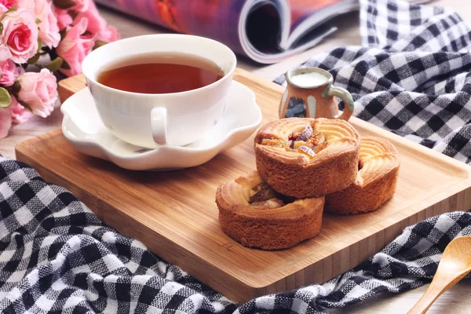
lens-to-dark tea in cup distance - 36.2 in
the white teacup located at (165, 107) to the baked pastry located at (266, 214) dist - 4.5 in
3D dist the surface at (458, 233) to the white ceramic saucer located at (163, 156) - 8.3 in
camera-to-baked pastry located at (266, 214) distance - 31.9 in
